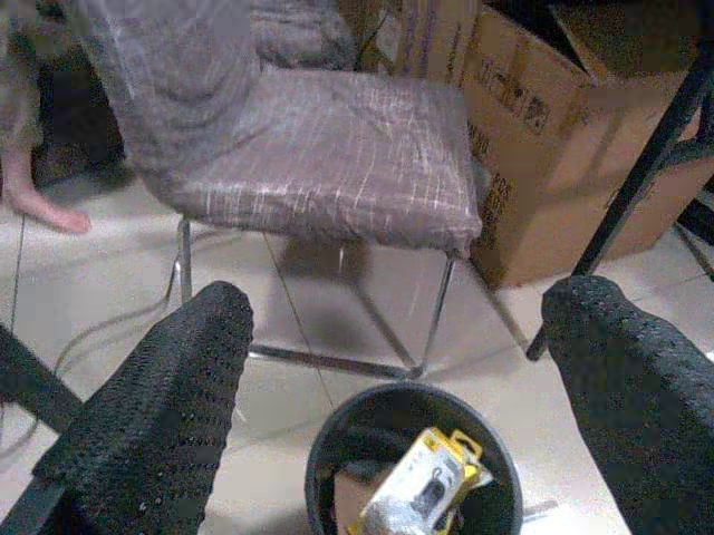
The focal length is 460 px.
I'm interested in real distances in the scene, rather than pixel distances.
What's the as-the-crow-flies distance from pixel (627, 382) to pixel (328, 113)? Round it. Answer in a sentence.
The segment joining pixel (627, 382) and pixel (328, 113) has a length of 72cm.
How far away from the viewer does pixel (341, 66) sit? Round it. Answer in a sentence.
Along the camera's viewing axis, pixel (341, 66) is 95cm out.
Less than 35cm from the camera: is that where pixel (328, 113) is?
no
What is the depth value of pixel (143, 261)? Round it. Answer in a sentence.
The image puts pixel (143, 261) at a depth of 101cm.
Which of the two, pixel (517, 171) or pixel (627, 382), is further from the camera? Answer in a sentence.
Between pixel (517, 171) and pixel (627, 382), the greater distance from the camera belongs to pixel (517, 171).
